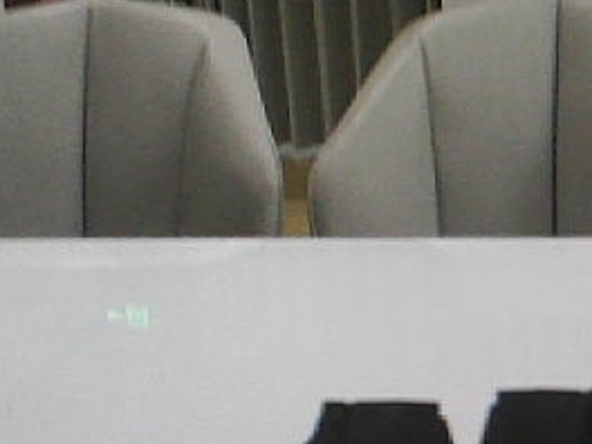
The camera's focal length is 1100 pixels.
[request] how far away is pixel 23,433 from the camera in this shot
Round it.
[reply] 25 inches.
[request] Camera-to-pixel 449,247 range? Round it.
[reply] 35 inches.
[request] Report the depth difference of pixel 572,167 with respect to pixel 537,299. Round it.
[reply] 16 inches.
